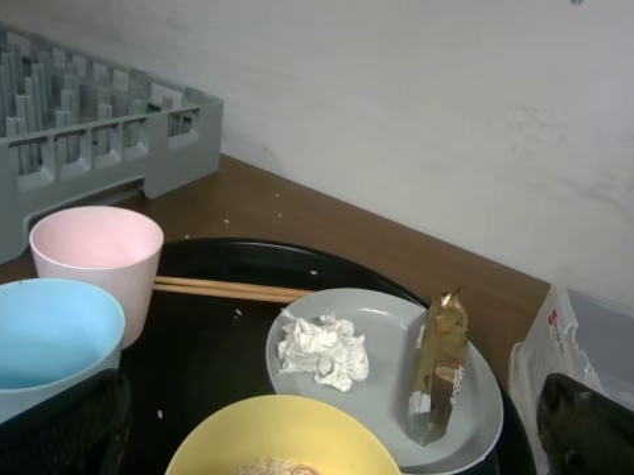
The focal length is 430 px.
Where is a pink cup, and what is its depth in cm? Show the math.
Position in the image: (95, 243)
Edge pixels: (55, 214), (151, 294)
Size in pixels = √((151 - 55)² + (294 - 214)²) = 125 px
Real size ≈ 8.1 cm
Distance = focal length × real size / size in pixels = 430 × 8.1 / 125 = 27.9 cm
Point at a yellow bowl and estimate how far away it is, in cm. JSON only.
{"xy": [280, 428], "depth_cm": 24.2}
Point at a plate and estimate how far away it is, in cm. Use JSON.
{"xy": [386, 317], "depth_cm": 40.7}
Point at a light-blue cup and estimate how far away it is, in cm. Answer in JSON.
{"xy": [32, 335], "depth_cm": 22.6}
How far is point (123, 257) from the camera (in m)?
0.310
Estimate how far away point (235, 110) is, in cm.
68.1
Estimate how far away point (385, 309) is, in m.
0.409
